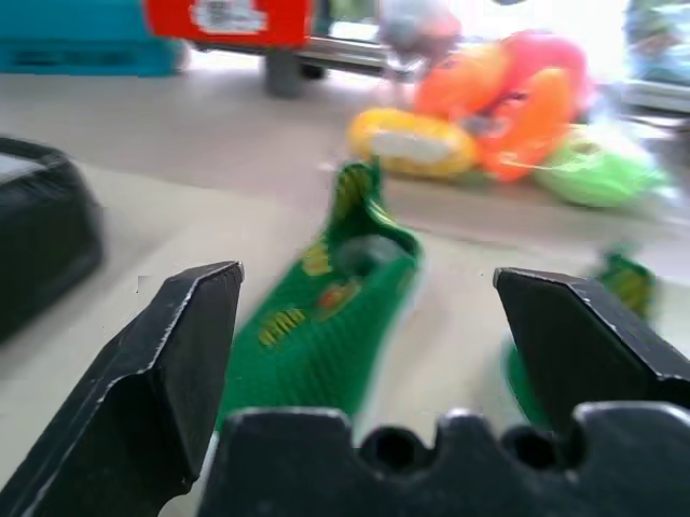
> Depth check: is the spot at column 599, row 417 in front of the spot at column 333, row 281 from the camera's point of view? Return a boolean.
true
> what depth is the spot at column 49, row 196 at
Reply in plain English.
6.9 inches.
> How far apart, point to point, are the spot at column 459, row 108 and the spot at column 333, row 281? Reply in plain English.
~6.8 inches
